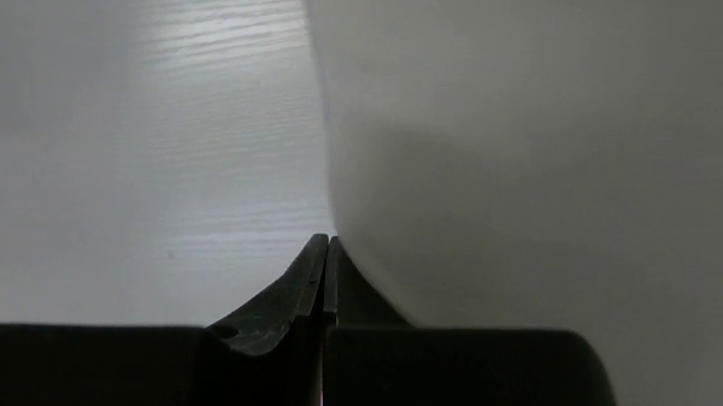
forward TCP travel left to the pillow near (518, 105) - 8.9 centimeters.
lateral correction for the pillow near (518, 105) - Right.
